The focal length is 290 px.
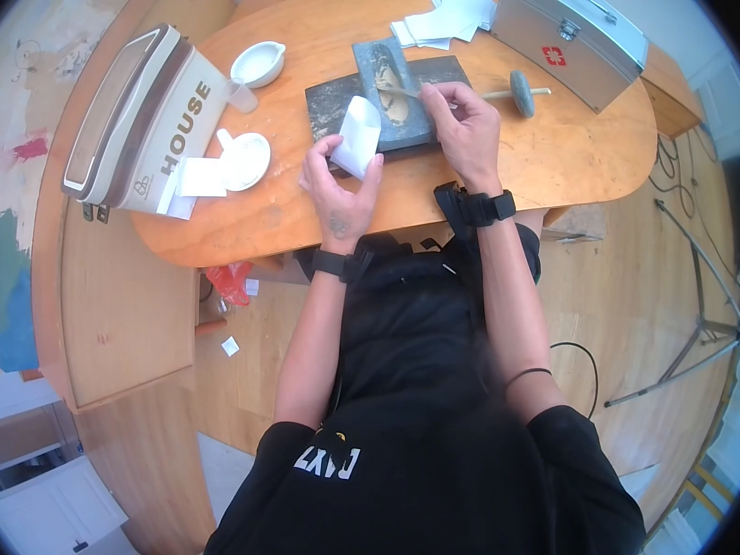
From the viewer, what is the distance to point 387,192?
362 mm

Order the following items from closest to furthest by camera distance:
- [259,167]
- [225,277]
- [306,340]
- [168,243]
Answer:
[306,340], [259,167], [168,243], [225,277]

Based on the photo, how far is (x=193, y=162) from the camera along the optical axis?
0.375 meters

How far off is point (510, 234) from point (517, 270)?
0.129 feet

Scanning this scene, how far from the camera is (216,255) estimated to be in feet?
1.330

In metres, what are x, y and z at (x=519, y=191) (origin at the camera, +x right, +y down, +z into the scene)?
(0.204, -0.117, 0.337)

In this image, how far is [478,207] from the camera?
0.271 meters

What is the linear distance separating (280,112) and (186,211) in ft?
0.748

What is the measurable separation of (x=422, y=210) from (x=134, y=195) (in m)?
0.409

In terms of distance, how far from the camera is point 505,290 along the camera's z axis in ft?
0.947

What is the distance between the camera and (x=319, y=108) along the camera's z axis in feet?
1.108

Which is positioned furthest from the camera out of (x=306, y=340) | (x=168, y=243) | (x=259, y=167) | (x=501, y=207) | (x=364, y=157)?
(x=168, y=243)

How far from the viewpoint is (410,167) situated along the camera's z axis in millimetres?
356

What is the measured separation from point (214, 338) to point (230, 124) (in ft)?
3.320

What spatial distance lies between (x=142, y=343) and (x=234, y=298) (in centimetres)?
34.9

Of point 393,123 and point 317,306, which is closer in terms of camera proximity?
point 393,123

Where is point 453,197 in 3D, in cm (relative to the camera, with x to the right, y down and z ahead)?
(9.6, -9.0, 30.7)

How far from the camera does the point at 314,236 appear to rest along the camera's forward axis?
381 millimetres

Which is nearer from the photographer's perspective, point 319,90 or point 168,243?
point 319,90

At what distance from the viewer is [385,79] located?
0.296 metres

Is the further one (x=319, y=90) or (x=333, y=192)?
(x=319, y=90)

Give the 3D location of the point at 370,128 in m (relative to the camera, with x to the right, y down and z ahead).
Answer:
(0.002, -0.156, 0.271)

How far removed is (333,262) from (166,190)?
29.7 cm
